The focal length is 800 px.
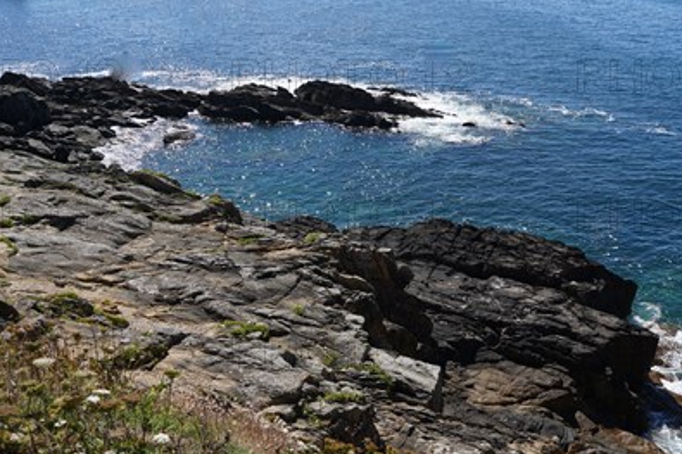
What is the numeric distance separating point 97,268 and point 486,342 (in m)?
14.3

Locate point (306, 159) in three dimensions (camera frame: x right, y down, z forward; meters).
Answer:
(-2.25, -4.45, 53.44)

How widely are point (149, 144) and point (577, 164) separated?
28987 millimetres

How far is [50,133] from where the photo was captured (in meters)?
54.8

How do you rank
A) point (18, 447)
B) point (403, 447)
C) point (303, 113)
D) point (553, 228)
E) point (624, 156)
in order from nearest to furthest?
point (18, 447) < point (403, 447) < point (553, 228) < point (624, 156) < point (303, 113)

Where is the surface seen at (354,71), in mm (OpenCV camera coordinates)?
(1352, -14528, 75518)

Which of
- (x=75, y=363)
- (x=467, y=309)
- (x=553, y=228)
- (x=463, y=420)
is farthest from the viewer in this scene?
(x=553, y=228)

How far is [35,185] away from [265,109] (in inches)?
1489

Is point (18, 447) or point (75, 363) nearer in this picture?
point (18, 447)

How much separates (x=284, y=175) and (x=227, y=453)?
4332 cm

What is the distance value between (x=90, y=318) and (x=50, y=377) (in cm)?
903

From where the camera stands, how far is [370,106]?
6286 cm

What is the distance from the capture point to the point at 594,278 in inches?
1292

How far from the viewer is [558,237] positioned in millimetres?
40170

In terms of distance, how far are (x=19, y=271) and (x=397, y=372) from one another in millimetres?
9075

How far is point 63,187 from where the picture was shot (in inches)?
1032

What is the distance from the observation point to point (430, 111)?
203ft

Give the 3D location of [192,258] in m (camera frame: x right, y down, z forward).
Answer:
(-3.89, 0.83, 21.34)

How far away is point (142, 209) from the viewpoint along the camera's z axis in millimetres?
25201

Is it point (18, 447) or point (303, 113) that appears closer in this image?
point (18, 447)

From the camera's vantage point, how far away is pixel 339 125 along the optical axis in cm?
6077

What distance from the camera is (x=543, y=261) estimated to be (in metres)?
33.4
